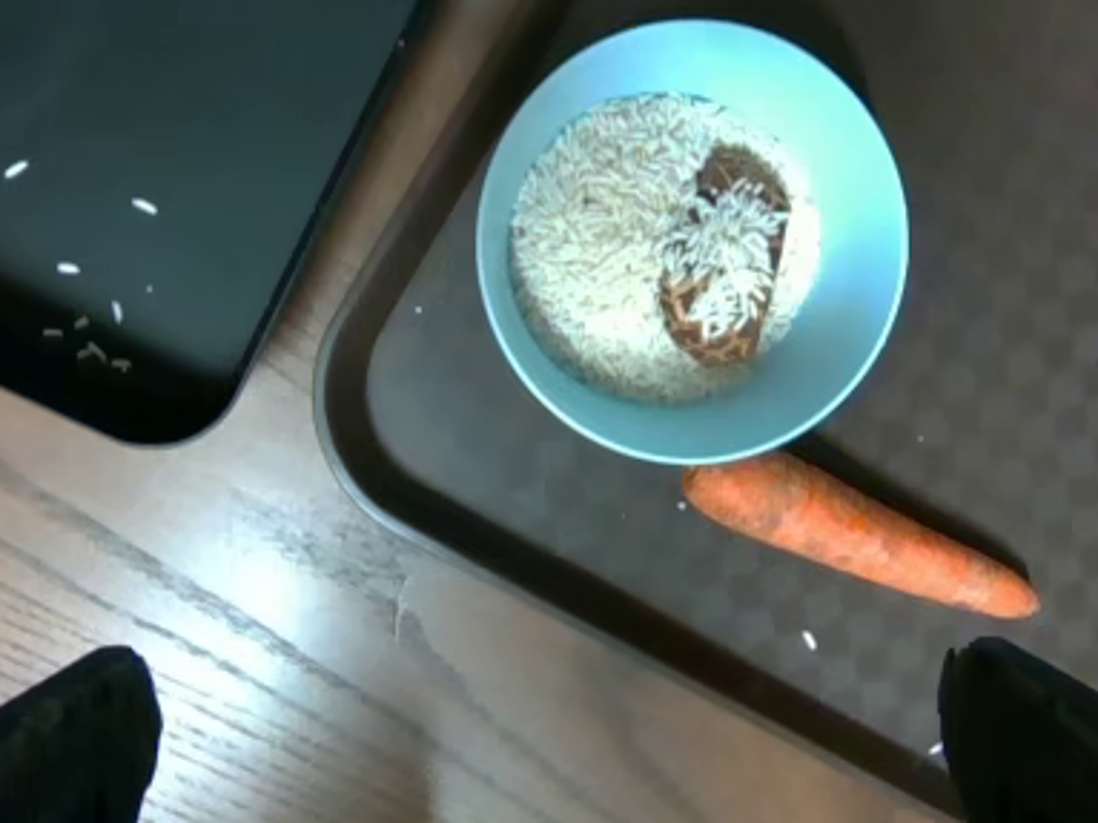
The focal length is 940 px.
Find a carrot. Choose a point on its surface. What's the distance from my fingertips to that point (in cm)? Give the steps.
Where the fingertips would meet: at (542, 692), depth ~ 9.5 cm
Carrot: at (764, 494), depth ~ 28.0 cm
Ahead = object depth - fingertip depth = 28.0 - 9.5 = 18.5 cm
Right of the fingertips ~ 6.5 cm
Down from the fingertips ~ 0.6 cm
Straight-line distance = sqrt(ahead**2 + right**2 + down**2) = sqrt(18.5**2 + 6.5**2 + 0.6**2) = 19.6 cm
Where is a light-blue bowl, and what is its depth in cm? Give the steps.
Pixel: (721, 61)
Edges: (692, 21), (692, 463)
Size in the image = 463 - 21 = 442 px
Physical size ~ 12.2 cm
Depth = focal length * physical size / size in the image = 940 * 12.2 / 442 = 25.9 cm
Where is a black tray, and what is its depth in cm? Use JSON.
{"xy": [12, 64], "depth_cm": 27.5}
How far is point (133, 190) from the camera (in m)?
0.281
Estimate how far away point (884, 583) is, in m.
0.299
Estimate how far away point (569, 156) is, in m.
0.279
